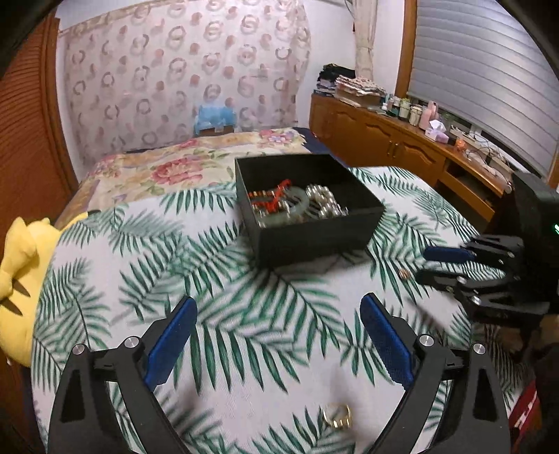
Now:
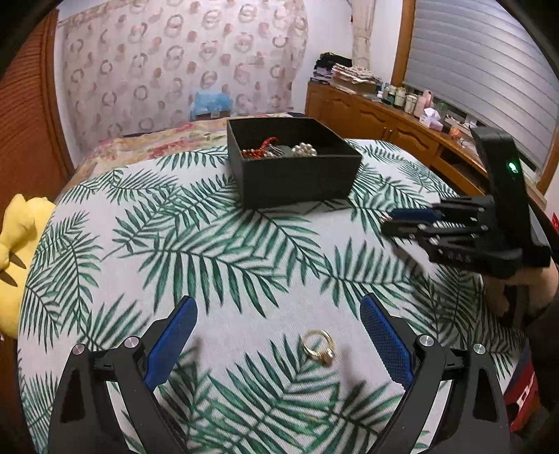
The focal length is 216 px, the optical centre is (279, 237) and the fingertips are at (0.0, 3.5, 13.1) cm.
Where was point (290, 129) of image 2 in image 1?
[303, 167]
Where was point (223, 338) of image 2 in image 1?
[247, 413]
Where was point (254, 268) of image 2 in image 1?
[274, 342]
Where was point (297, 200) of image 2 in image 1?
[315, 256]
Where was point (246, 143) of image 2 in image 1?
[256, 184]
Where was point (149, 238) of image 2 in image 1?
[159, 303]
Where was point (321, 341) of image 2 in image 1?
[340, 411]
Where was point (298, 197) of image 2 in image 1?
[316, 252]
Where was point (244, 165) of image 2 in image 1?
[260, 232]
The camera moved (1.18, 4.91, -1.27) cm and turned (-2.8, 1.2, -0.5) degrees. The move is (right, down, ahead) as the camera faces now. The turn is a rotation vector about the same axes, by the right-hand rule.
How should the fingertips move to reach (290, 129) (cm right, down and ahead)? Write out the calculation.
Match in image 1: (303, 167)
Lens distortion: too large to triangulate
Depth by eye ≈ 28.2 cm
Right of the camera ≈ 1.6 cm
Down from the camera ≈ -15.6 cm
Offset = (right, down, depth) - fingertips = (1.6, -15.6, 28.2) - (0.0, 3.5, 13.1) = (1.6, -19.1, 15.1) cm
If I closed now, would that point be between the fingertips? no
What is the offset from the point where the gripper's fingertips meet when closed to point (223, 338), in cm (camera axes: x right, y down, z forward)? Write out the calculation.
Match in image 1: (247, 413)
Lens distortion: too large to triangulate
Depth by eye ≈ 12.9 cm
Right of the camera ≈ -3.7 cm
Down from the camera ≈ 6.7 cm
Offset = (right, down, depth) - fingertips = (-3.7, 6.7, 12.9) - (0.0, 3.5, 13.1) = (-3.7, 3.2, -0.2) cm
If I closed now, would that point be between the fingertips? no
